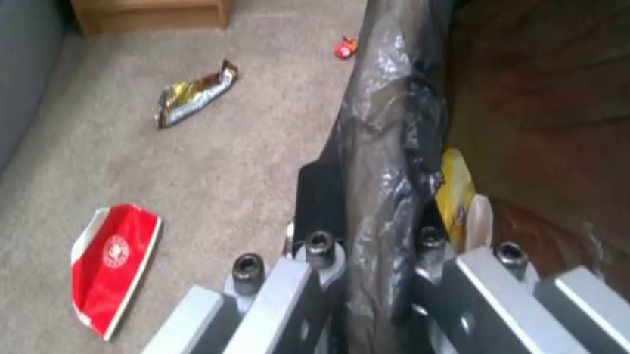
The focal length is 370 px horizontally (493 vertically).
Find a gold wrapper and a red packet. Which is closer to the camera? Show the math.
Gold wrapper: pixel (183, 98), depth: about 77.1 cm
Red packet: pixel (112, 252), depth: about 54.8 cm
Depths: 54.8 < 77.1
Closer to the camera: red packet
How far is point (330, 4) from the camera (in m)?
1.060
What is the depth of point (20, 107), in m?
0.754
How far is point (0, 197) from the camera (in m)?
0.664
